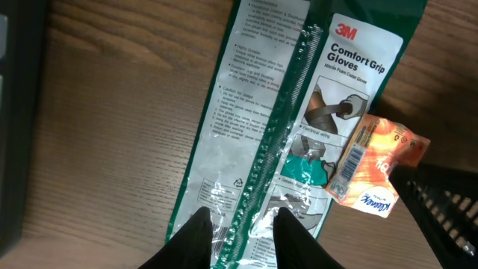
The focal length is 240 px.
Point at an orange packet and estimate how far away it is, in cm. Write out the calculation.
Position in the image: (384, 146)
Edges: (354, 208), (398, 124)
Size in the image = √((398 − 354)² + (208 − 124)²) = 95 px
True size ≈ 7.3 cm
Distance = focal length × true size ÷ size in the image = 240 × 7.3 ÷ 95 = 18.4 cm
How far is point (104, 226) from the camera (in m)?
0.231
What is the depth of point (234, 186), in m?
0.209
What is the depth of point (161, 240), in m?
0.235
